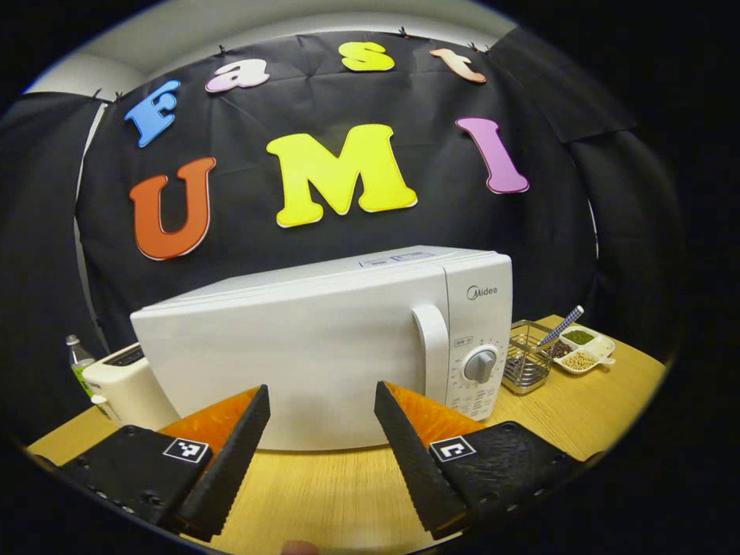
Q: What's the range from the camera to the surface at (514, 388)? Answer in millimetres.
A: Roughly 295mm.
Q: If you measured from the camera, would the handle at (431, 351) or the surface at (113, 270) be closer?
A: The handle at (431, 351) is closer.
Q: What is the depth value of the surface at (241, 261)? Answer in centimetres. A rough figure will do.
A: 51cm from the camera.
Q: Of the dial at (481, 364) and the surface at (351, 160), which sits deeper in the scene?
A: The surface at (351, 160), by depth.
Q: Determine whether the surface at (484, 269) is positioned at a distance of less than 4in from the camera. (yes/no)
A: no
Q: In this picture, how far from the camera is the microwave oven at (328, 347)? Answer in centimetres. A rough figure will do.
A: Roughly 19cm.
